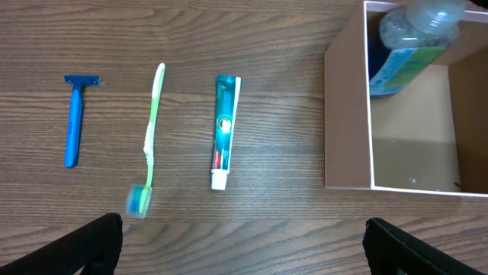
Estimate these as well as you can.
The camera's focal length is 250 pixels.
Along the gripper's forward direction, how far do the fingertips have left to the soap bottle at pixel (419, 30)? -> Approx. 17.3 cm
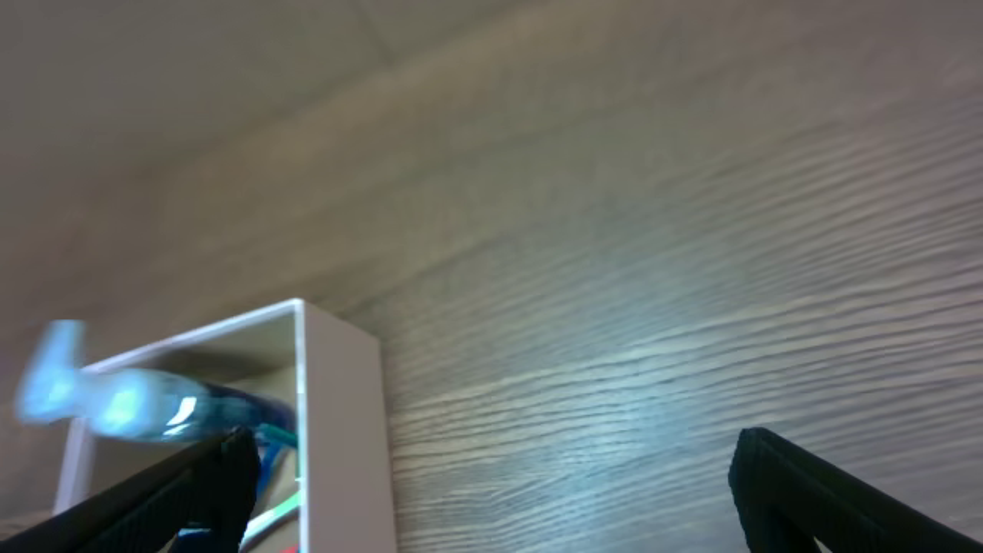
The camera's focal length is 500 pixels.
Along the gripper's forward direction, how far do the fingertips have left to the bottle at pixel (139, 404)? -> Approx. 16.9 cm
